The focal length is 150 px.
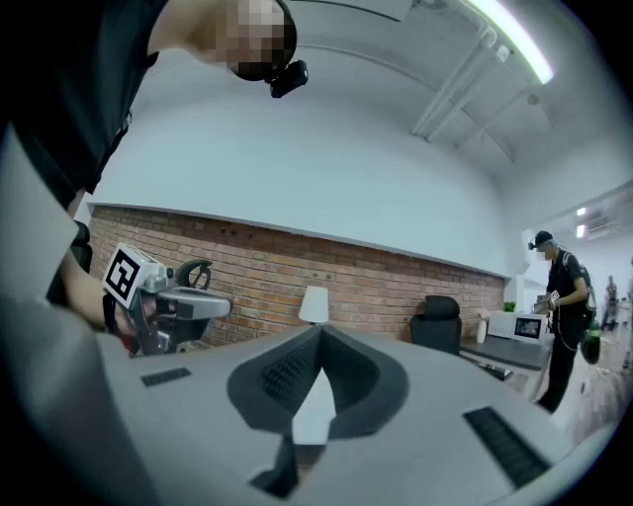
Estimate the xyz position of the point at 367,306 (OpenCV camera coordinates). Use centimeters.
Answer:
(31.7, 35.6, 92.4)

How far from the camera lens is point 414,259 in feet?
3.414

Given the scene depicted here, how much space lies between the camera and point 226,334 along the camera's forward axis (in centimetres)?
77.4

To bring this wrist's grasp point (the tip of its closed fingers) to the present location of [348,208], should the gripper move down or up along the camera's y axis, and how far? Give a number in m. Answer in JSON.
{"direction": "up", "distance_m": 0.327}

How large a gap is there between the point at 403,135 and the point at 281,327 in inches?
77.61

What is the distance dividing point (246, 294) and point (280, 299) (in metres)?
0.211

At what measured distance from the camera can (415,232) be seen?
0.924 m

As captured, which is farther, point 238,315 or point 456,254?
point 456,254

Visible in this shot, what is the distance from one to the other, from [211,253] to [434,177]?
6.296 ft

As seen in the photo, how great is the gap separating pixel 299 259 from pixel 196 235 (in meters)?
0.747

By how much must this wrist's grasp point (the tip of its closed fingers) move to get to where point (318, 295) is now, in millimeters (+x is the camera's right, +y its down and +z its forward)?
(6, 166, 649)

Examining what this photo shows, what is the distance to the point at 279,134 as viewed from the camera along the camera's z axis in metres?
0.919

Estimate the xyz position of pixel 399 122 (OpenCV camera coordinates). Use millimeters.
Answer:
(877, -1438, 1209)

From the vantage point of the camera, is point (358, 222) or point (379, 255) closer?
point (358, 222)

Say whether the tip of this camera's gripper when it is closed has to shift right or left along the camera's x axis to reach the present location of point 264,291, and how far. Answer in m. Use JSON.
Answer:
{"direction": "left", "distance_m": 0.324}

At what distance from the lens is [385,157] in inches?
40.59

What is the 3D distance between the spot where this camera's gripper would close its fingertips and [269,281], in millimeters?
835

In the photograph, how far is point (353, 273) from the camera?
95.7cm

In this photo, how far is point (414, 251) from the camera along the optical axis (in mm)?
894

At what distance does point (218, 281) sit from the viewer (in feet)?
2.729

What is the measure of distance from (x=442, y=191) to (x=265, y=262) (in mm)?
1581

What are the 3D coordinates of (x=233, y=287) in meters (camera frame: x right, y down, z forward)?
(-0.527, 0.213, 0.840)

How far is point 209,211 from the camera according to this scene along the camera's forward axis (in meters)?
0.761

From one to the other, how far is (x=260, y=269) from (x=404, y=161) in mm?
1410

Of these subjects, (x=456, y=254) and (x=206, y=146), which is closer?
(x=206, y=146)
